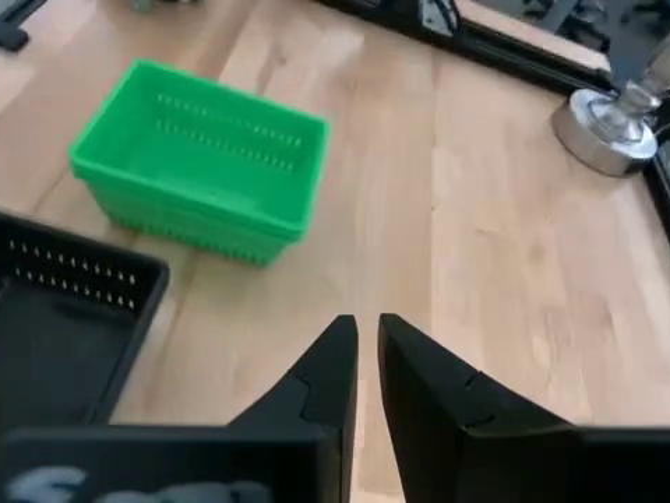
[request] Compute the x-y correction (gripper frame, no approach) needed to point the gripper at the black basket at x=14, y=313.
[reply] 19.6 cm left, 7.3 cm down
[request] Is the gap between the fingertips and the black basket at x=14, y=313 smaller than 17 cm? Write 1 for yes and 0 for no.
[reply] 0
